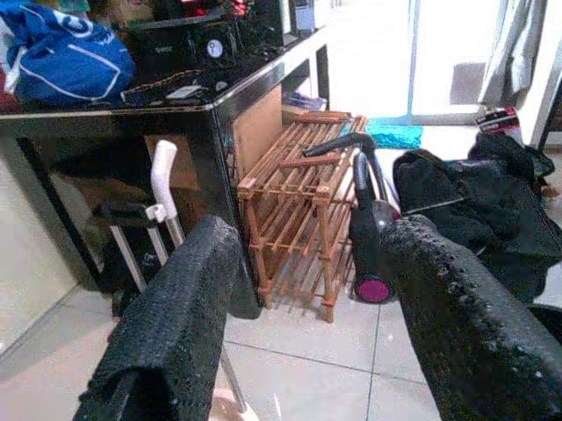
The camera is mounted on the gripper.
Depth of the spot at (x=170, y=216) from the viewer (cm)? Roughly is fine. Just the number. 52
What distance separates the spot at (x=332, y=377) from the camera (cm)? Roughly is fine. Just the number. 89
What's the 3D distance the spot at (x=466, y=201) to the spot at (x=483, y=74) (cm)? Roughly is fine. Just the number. 128
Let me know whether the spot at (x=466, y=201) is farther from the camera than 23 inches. Yes.
